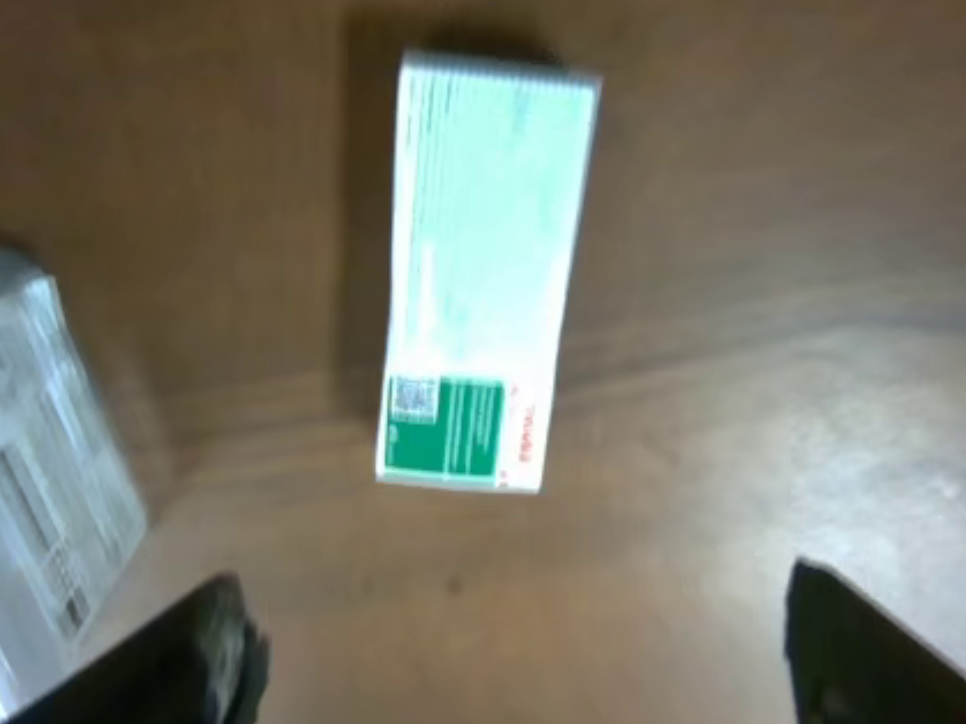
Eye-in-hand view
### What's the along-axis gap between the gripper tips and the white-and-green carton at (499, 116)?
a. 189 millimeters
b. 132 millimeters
b. 132 millimeters

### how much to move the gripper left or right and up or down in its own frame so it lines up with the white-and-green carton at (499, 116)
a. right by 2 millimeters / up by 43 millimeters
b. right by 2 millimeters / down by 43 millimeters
a. right by 2 millimeters / up by 43 millimeters

